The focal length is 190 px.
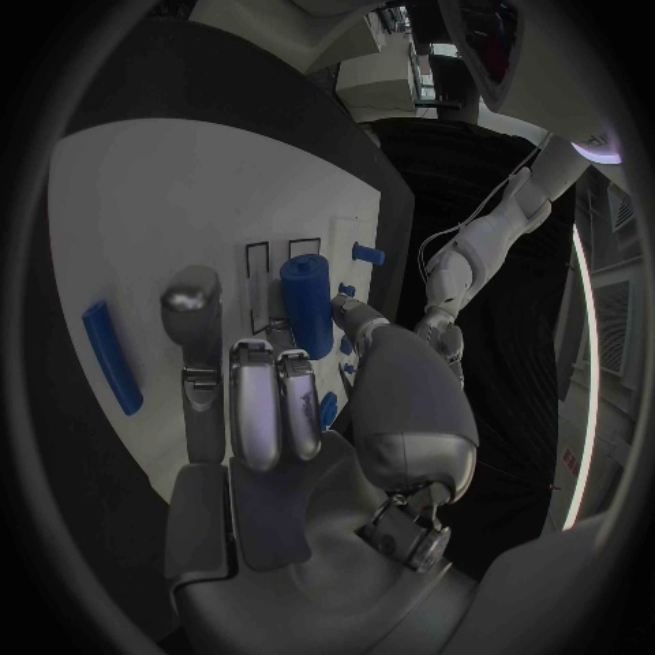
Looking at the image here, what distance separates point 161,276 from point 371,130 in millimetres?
1597

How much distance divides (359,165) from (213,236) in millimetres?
221

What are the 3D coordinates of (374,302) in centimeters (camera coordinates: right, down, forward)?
(11.8, -4.4, 40.9)

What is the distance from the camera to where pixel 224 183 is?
0.10 meters

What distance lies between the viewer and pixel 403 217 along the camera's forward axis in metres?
0.47

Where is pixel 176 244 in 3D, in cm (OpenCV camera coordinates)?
(-8.5, -3.8, 8.3)

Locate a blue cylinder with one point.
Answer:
[306,302]

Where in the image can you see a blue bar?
(109, 358)

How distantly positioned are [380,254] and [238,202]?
7.12 inches

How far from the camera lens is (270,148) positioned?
0.11 m

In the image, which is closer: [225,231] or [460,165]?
[225,231]

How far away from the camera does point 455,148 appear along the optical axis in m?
0.83

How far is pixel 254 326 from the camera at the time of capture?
0.453ft

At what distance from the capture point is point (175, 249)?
0.08 meters

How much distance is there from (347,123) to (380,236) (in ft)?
0.66

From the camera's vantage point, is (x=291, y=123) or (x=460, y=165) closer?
(x=291, y=123)

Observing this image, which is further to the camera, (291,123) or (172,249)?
(291,123)

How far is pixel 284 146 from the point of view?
12.3 centimetres

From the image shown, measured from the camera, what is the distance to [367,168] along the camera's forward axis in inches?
9.55
